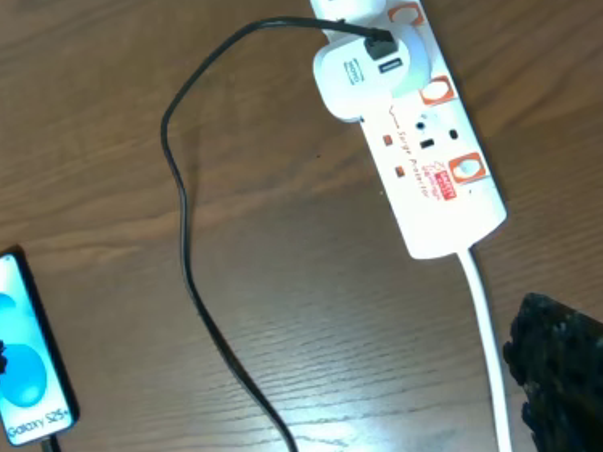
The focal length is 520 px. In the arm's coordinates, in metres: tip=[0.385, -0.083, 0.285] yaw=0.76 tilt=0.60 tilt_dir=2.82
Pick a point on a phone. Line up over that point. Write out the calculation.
Phone: at (0, 299)
Going straight down, the gripper lands at: (356, 251)
Offset right in the picture: about -0.308 m
Offset up in the picture: about -0.053 m
Picture right, in the arm's axes = (cos(yaw), sin(yaw)) = (cos(0.76), sin(0.76)) = (0.725, 0.689)
Picture up, in the arm's axes = (-sin(yaw), cos(yaw)) = (-0.689, 0.725)
Move = offset right * picture right + offset up * picture up = -0.308 * (0.725, 0.689) + (-0.053) * (-0.689, 0.725) = (-0.187, -0.251) m
New position = tip + move = (0.385, -0.083) + (-0.187, -0.251) = (0.198, -0.334) m
Length of the move = sqrt((-0.187)^2 + (-0.251)^2) = 0.313 m
Lined up before moving (within 0.02 m)? 0.313 >= 0.02, so no
